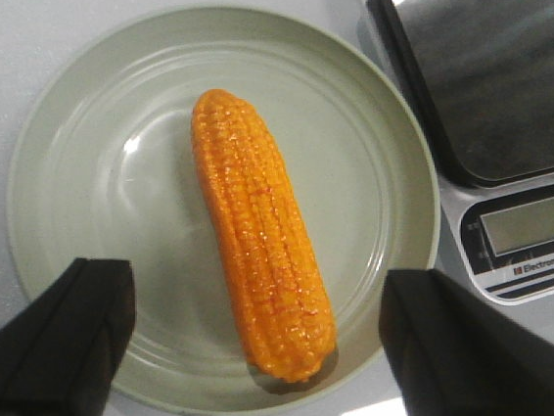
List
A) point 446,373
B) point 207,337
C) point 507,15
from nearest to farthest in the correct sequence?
point 446,373 → point 207,337 → point 507,15

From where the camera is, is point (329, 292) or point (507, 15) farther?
point (507, 15)

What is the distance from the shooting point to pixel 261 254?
20.2cm

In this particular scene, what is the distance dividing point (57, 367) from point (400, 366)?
0.206 ft

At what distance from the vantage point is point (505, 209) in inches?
9.87

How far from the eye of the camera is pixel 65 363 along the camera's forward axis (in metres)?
0.076

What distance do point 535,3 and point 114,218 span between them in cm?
26.3

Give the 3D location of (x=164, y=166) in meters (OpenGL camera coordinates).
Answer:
(-0.058, 0.021, -0.244)

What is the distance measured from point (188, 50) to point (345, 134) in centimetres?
9.8

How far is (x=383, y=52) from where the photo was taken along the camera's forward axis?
0.266 m

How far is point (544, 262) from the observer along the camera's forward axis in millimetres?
247

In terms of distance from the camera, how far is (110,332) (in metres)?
0.091

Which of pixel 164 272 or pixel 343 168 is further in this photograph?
pixel 343 168

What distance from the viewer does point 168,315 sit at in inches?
8.87

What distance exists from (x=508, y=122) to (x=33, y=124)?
0.233 meters

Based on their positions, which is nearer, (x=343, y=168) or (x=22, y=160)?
(x=22, y=160)

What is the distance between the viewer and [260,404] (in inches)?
7.98

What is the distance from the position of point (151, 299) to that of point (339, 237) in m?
0.098

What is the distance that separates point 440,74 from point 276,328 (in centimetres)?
15.5

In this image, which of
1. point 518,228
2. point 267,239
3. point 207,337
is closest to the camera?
point 267,239

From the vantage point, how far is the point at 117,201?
235 millimetres

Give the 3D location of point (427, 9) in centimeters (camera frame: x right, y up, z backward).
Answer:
(8.2, 10.9, -26.2)

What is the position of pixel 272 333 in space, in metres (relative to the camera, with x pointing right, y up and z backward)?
(-0.002, -0.050, -0.194)
